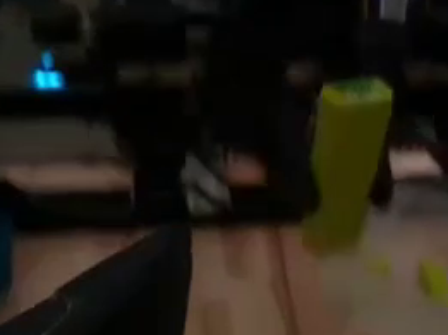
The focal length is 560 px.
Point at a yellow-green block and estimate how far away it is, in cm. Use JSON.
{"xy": [357, 100], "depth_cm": 22.8}
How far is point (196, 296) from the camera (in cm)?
52.8
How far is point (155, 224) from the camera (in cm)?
64.3
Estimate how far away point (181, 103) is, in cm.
27.8
